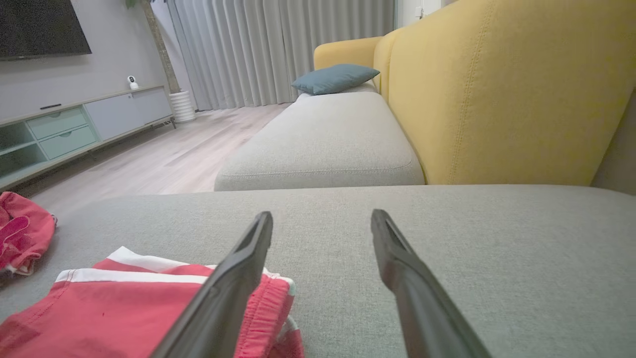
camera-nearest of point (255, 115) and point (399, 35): point (399, 35)
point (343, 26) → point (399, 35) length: 234 centimetres
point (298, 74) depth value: 344 centimetres
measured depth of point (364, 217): 33 centimetres
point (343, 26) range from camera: 310 centimetres
